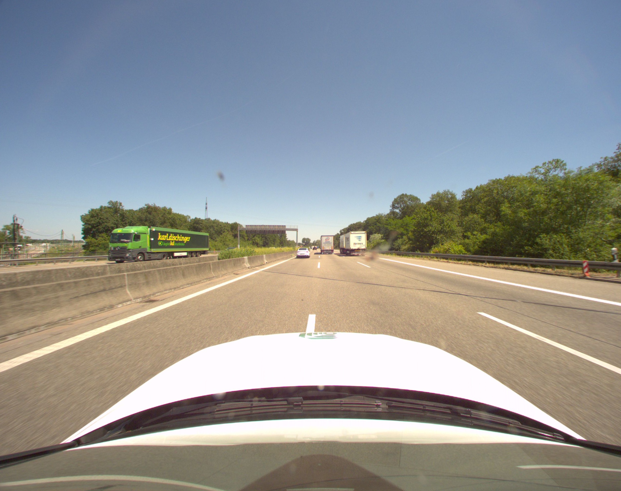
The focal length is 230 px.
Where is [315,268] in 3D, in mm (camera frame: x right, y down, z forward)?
(55, 1657, 15903)

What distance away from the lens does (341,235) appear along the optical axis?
51374mm

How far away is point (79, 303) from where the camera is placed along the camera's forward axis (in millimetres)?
5243

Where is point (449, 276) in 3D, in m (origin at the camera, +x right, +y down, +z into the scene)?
(6.39, 1.53, 11.06)

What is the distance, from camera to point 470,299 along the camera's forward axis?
6306mm

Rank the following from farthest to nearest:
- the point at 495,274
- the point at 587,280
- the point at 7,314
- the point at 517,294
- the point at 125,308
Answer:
the point at 495,274 → the point at 587,280 → the point at 517,294 → the point at 125,308 → the point at 7,314

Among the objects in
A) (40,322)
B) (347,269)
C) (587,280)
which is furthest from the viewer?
(347,269)

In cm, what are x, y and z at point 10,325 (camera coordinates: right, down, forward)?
(-527, 138, 402)

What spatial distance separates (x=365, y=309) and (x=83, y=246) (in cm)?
10113

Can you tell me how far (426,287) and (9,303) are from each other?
10176mm

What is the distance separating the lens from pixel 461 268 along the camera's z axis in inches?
581

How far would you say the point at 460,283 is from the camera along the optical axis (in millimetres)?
9166

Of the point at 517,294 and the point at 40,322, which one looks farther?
the point at 517,294

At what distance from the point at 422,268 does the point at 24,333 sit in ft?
51.6

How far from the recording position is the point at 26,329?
4.18 meters

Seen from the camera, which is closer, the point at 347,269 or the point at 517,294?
the point at 517,294

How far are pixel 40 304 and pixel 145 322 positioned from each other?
1.90 meters

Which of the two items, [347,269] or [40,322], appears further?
[347,269]

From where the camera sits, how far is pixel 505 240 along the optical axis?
57.2 ft

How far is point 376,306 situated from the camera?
223 inches

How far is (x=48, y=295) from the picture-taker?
15.4ft

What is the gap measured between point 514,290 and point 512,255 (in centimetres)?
1187

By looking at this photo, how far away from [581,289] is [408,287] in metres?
5.25
